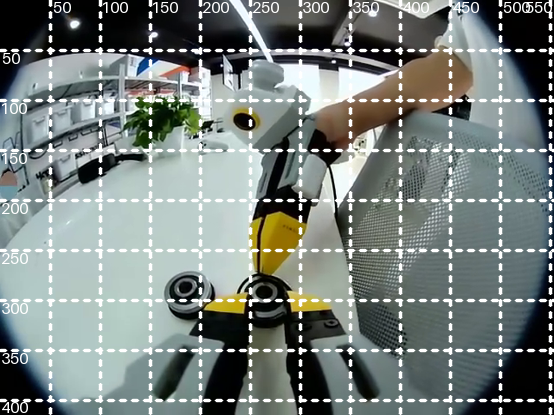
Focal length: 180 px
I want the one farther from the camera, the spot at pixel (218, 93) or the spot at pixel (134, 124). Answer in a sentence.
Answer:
The spot at pixel (218, 93) is further.
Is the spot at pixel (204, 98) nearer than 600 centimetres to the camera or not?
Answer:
Yes.
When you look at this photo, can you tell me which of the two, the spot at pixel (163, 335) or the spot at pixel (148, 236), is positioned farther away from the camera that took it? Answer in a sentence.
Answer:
It's the spot at pixel (148, 236).
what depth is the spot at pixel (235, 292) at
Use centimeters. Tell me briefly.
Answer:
14.7 centimetres.
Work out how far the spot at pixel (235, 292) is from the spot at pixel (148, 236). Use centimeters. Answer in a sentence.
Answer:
It's about 15.9 centimetres.
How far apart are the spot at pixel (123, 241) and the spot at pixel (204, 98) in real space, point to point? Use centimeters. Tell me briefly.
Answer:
About 484.0 centimetres.
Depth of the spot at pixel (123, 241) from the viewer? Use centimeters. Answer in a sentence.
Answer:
The depth is 19.5 centimetres.
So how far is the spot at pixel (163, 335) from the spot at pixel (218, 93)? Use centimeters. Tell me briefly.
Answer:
Somewhere around 598.3 centimetres.
